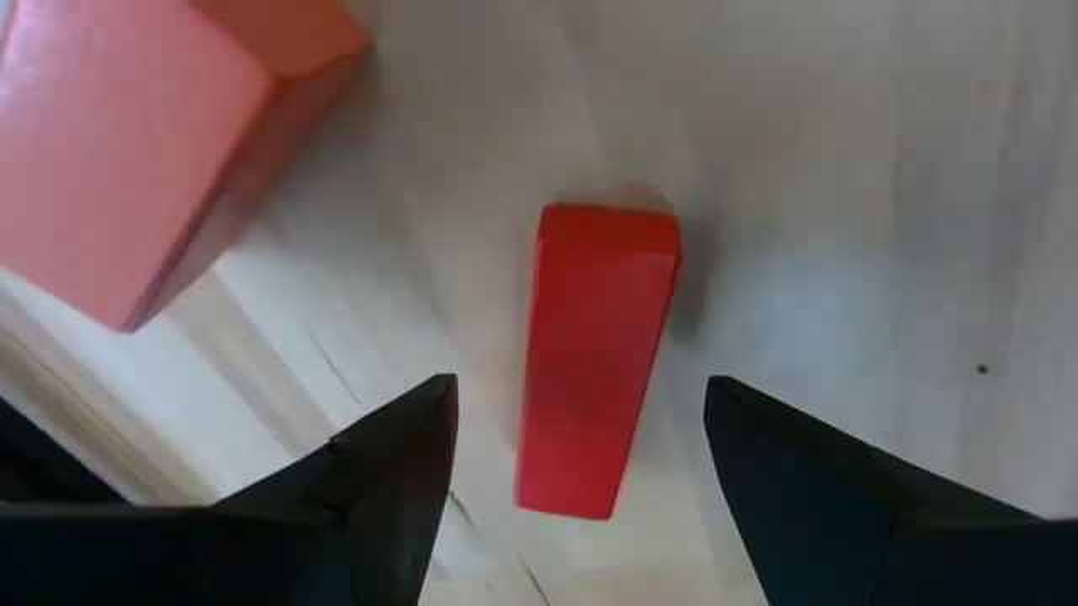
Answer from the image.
After a horizontal flip of the picture, which one should I tell a viewer is the leftmost, the orange block near column 165, row 93 or the red block near column 608, row 249?
Answer: the red block
If the orange block near column 165, row 93 were moved halfway toward the red block near column 608, row 249, would it then be left of the red block near column 608, row 249 in the camera's view?
Answer: yes
If a printer prints this photo starting from its bottom edge, which of the red block near column 608, row 249 or the orange block near column 165, row 93 gets printed first?
Answer: the red block
